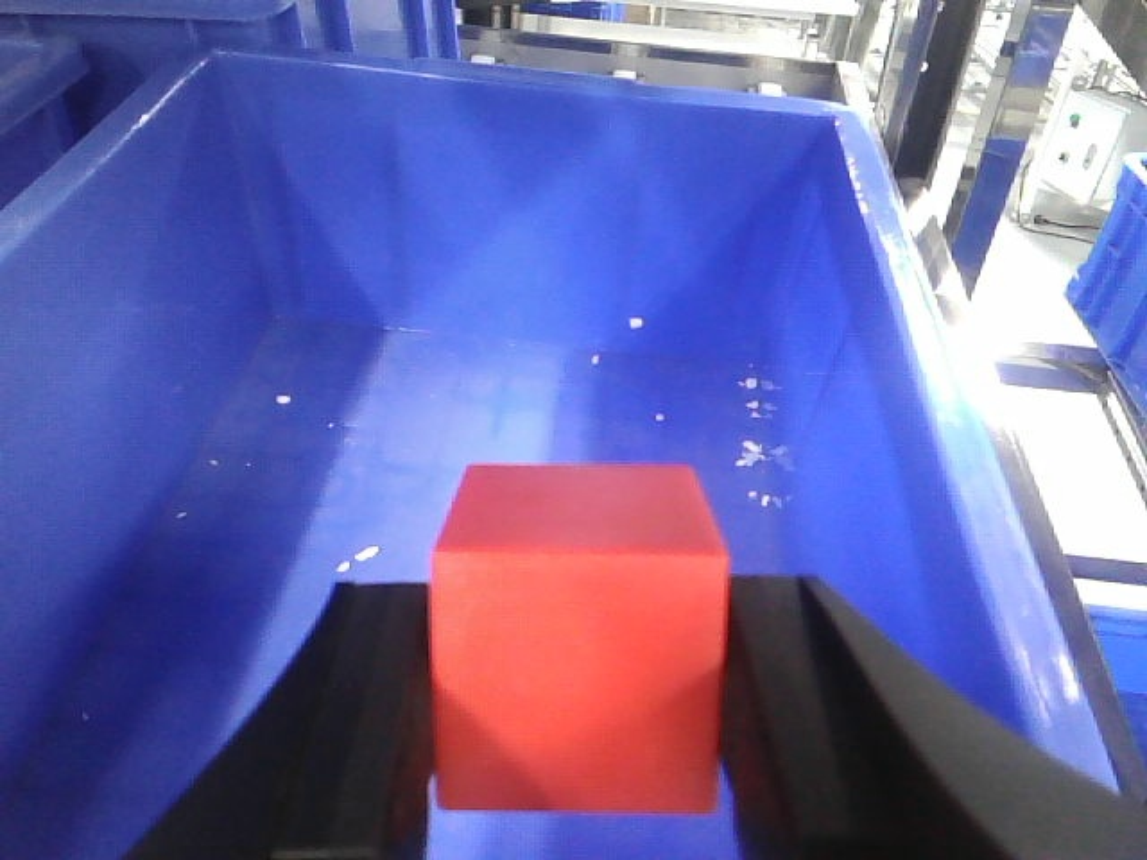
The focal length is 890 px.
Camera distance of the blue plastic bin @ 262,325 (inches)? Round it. 21
